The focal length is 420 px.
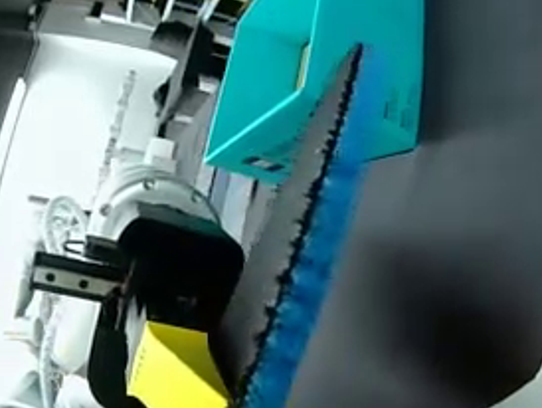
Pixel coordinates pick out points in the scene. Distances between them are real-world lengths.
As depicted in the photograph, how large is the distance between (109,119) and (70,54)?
1043mm

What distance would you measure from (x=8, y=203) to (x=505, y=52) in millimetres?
4880

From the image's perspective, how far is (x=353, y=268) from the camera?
0.467m

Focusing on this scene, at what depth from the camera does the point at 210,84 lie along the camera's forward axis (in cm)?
354.3

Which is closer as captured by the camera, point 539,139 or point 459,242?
point 539,139

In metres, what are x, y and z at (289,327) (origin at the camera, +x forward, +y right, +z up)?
(0.073, 0.004, -0.022)

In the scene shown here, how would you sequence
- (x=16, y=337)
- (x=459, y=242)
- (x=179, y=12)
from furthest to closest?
(x=179, y=12), (x=16, y=337), (x=459, y=242)

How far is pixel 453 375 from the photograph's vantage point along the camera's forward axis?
11.36 inches

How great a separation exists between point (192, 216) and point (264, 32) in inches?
24.07

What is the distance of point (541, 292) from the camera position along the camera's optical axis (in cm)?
24.4

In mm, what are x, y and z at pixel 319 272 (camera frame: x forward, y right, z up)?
(77, 9, -12)

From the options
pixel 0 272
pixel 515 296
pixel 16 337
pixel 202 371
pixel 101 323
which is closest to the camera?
pixel 202 371

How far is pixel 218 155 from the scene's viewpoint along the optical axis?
2.084 feet

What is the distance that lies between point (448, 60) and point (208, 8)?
4.331 meters

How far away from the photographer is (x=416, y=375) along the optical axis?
1.070ft

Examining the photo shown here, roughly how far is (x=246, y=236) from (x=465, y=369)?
0.591 m

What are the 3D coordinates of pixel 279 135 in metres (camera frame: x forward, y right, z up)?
(0.494, 0.012, 0.082)

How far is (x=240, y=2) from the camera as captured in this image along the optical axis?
4190 millimetres

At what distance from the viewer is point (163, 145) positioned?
2466mm

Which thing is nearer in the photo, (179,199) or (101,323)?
(101,323)

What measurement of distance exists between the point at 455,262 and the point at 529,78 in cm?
17.6

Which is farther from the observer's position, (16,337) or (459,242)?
(16,337)

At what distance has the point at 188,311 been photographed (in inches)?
7.08
